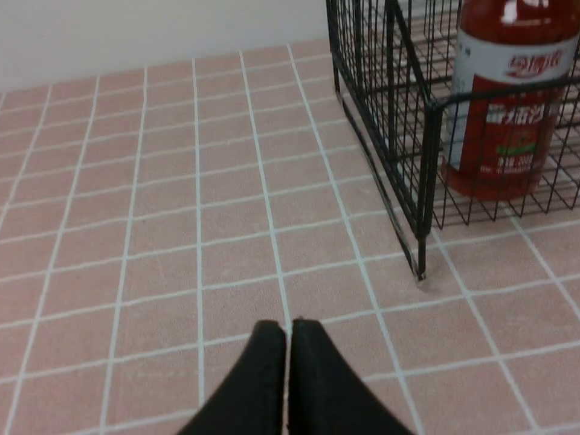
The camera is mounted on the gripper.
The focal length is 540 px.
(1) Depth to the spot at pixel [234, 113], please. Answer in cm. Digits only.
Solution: 47.7
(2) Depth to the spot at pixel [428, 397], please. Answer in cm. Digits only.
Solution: 25.8
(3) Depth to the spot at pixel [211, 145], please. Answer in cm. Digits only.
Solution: 44.4
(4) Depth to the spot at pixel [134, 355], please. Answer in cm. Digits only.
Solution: 29.1
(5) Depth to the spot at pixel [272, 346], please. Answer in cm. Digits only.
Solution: 10.0
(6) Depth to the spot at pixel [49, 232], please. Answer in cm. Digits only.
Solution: 37.7
